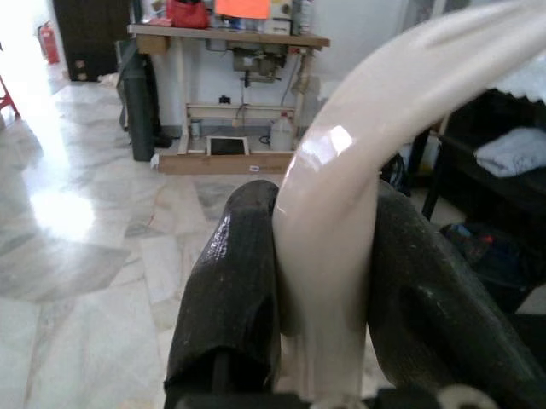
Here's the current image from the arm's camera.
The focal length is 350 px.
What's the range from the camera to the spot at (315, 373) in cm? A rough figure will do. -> 8 cm
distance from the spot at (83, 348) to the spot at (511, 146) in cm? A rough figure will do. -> 135 cm
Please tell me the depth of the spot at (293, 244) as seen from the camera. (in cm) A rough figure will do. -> 7 cm
